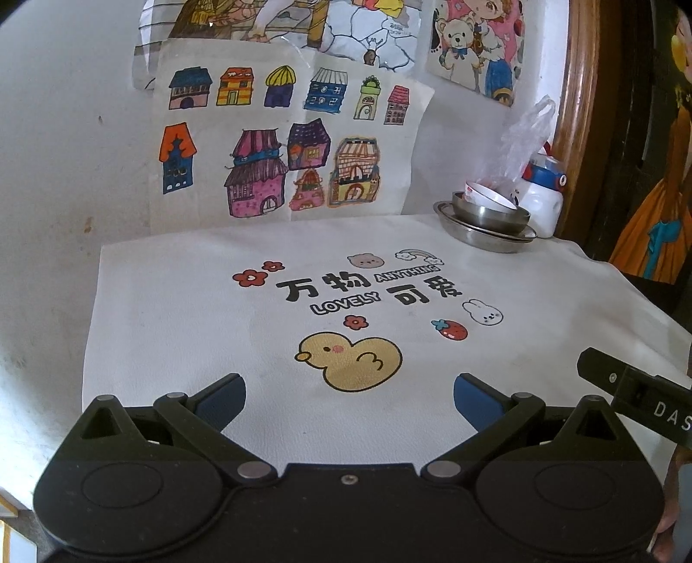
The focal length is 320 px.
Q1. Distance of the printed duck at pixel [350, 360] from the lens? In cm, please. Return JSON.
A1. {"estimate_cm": 21.8}

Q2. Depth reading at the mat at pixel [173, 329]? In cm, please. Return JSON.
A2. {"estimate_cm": 21.5}

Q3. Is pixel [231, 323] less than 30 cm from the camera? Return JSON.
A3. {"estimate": true}

